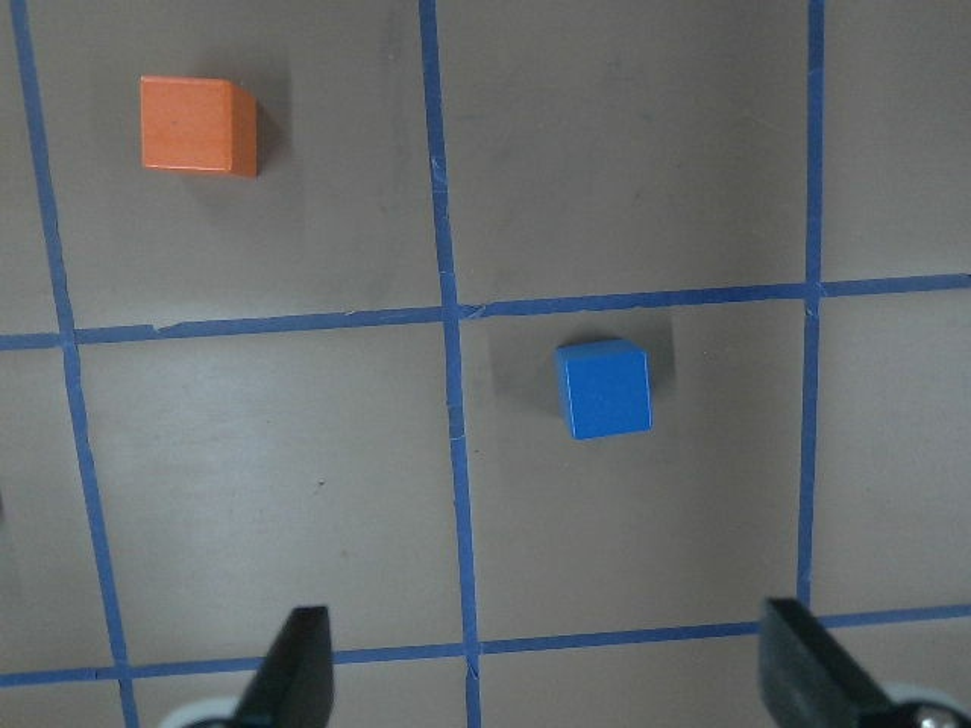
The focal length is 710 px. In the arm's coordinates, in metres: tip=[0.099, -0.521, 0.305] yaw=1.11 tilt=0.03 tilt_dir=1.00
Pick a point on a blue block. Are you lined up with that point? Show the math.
Blue block: at (604, 385)
Going straight down, the gripper lands at: (494, 399)
Error right in the picture ≈ 0.064 m
Error up in the picture ≈ 0.014 m
Picture right, in the arm's axes = (cos(yaw), sin(yaw)) = (cos(1.11), sin(1.11)) = (0.445, 0.896)
Picture up, in the arm's axes = (-sin(yaw), cos(yaw)) = (-0.896, 0.445)
Move = error right × picture right + error up × picture up = 0.064 × (0.445, 0.896) + 0.014 × (-0.896, 0.445) = (0.016, 0.064) m
New position = tip + move = (0.099, -0.521) + (0.016, 0.064) = (0.115, -0.457) m
Distance to move = √(0.016² + 0.064²) = 0.066 m
Lined up (within 0.02 m)? 0.066 ≥ 0.02, so no
